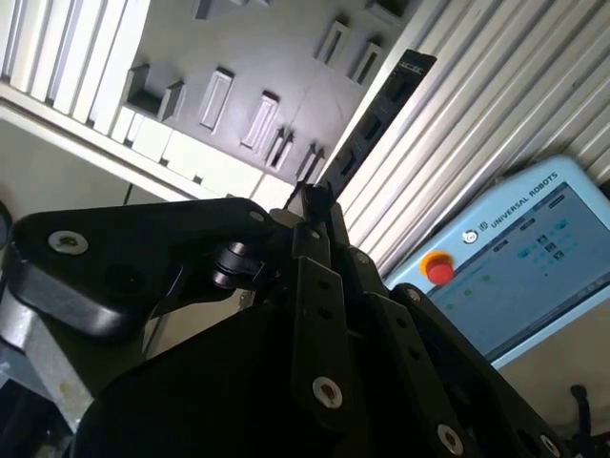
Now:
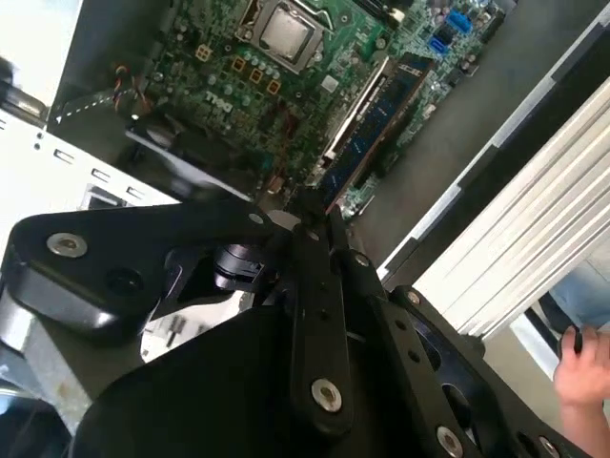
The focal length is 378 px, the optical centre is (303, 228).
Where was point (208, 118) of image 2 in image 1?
out of view
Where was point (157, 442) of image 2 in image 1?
on the gripper
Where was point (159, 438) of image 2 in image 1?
on the gripper
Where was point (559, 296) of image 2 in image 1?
out of view
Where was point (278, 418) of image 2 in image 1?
on the gripper
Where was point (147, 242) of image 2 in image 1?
on the gripper
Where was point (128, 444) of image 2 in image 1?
on the gripper
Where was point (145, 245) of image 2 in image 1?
on the gripper
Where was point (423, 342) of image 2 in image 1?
on the gripper
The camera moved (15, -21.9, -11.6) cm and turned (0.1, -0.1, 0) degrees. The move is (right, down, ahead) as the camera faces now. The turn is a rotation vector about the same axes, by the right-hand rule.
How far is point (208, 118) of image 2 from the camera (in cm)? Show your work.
Match in image 1: out of view, so can't triangulate
Estimated depth ≈ 36.8 cm
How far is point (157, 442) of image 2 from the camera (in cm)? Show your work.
Match in image 1: it moves with the camera, so can't triangulate
Estimated depth ≈ 5.2 cm
